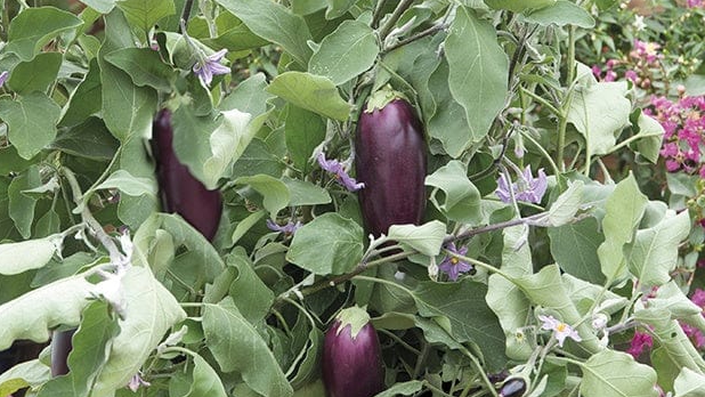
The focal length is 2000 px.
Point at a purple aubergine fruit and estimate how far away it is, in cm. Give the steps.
Pixel: (390, 165)
Opposite edges: (387, 232), (390, 99)
Apparent size = sqrt((390 - 387)**2 + (232 - 99)**2) = 133 px
Real size ~ 10.4 cm
Depth = focal length * real size / apparent size = 2000 * 10.4 / 133 = 156.4 cm
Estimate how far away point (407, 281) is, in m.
1.661
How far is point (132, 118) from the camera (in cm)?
158.1
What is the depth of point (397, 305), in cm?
164.3
